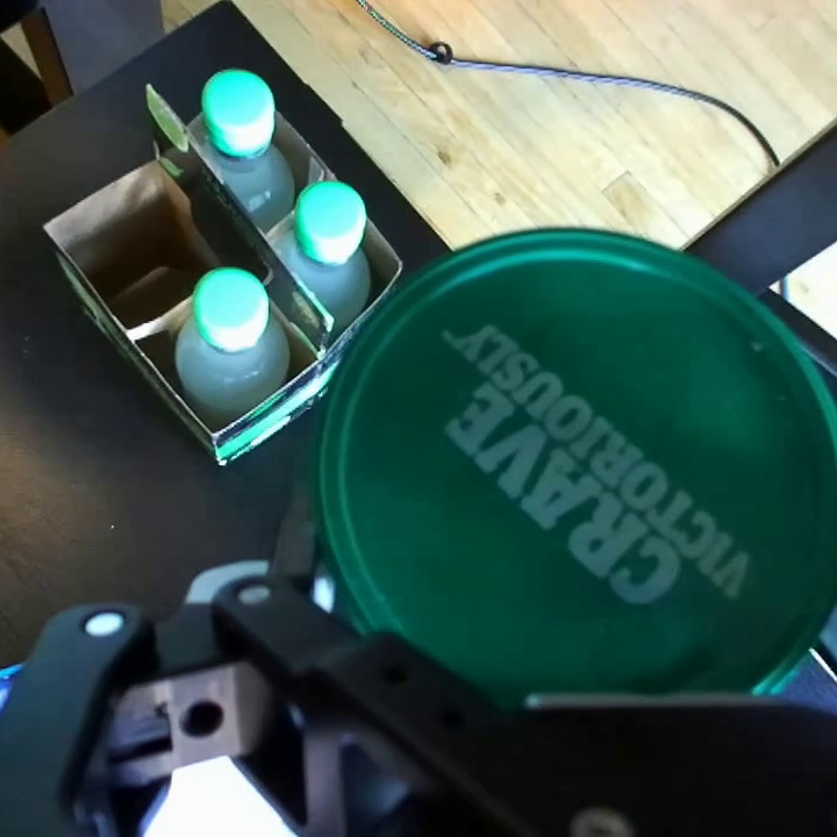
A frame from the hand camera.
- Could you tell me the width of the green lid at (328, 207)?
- 2.6 cm
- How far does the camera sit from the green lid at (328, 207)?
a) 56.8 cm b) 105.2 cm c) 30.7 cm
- c
